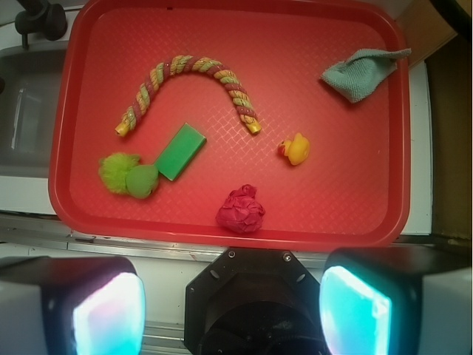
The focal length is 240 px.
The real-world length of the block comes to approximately 6.1 centimetres.
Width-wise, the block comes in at 3.1 centimetres.
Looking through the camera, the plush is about 26.0 centimetres away.
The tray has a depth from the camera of 26.8 centimetres.
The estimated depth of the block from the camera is 27.2 centimetres.
